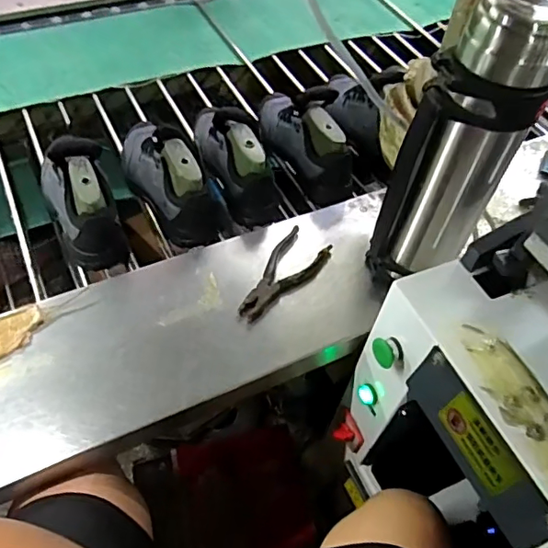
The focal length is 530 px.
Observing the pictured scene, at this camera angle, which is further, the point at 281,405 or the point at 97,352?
the point at 281,405

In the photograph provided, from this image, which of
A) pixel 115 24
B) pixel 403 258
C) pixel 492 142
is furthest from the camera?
pixel 115 24

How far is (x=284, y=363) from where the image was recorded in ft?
2.435

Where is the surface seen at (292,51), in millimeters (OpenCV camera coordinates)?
(47, -562, 1356)

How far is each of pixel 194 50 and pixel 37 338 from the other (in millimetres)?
860

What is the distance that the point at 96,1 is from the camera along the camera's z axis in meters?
1.435

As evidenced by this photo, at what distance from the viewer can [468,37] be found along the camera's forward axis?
1.849 ft

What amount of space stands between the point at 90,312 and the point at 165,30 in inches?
34.60

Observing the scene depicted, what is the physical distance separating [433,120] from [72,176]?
0.518m

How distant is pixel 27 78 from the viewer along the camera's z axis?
3.890ft

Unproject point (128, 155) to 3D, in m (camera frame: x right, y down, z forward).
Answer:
(-0.261, -0.211, 0.949)

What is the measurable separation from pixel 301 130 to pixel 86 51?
628 mm

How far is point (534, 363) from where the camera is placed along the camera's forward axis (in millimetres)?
583

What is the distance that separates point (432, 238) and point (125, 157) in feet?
1.818

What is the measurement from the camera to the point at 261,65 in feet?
4.297

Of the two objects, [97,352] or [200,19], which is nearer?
[97,352]

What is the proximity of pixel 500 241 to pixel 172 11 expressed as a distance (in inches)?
45.66

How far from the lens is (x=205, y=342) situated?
72.9cm

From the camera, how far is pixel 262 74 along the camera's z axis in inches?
50.86

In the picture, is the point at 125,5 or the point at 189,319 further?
the point at 125,5

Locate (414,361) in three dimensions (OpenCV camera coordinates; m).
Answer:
(0.171, 0.108, 0.650)

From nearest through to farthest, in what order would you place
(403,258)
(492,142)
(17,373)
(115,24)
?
1. (492,142)
2. (17,373)
3. (403,258)
4. (115,24)

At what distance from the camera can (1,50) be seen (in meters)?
1.245
